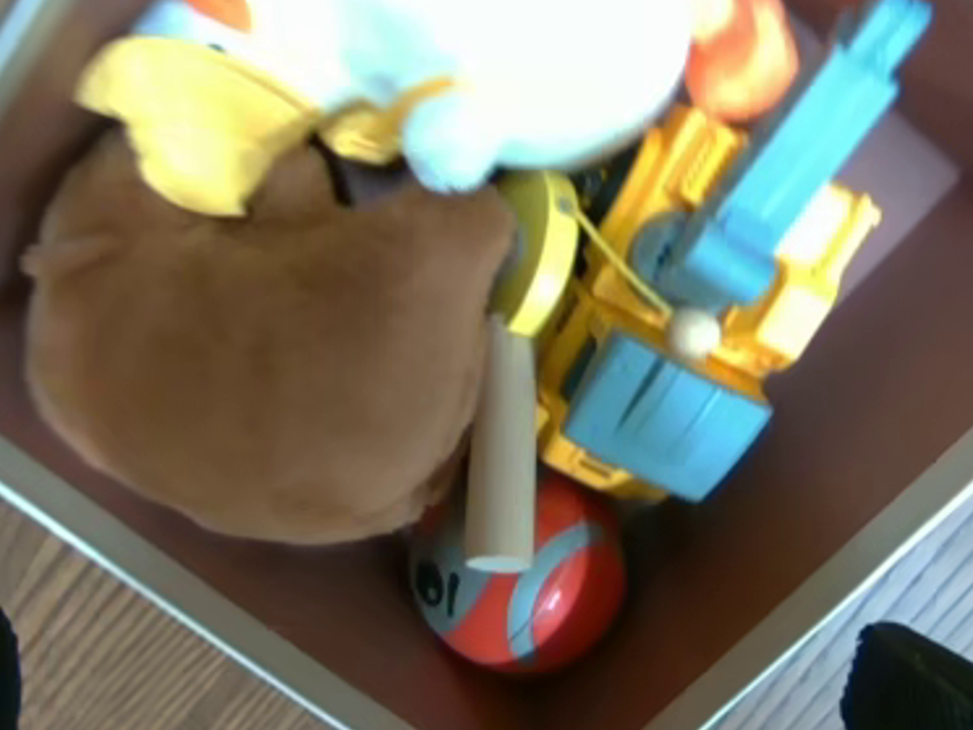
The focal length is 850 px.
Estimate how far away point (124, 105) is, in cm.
17.6
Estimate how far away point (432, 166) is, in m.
0.17
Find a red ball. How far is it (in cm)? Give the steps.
Location: (519, 621)
Endpoints: (424, 616), (618, 545)
Size in the image = sqrt((618 - 424)^2 + (616 - 545)^2) = 207 px
Real size: about 5.3 cm
Distance = focal length * real size / size in the image = 850 * 5.3 / 207 = 21.8 cm
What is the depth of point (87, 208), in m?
0.18
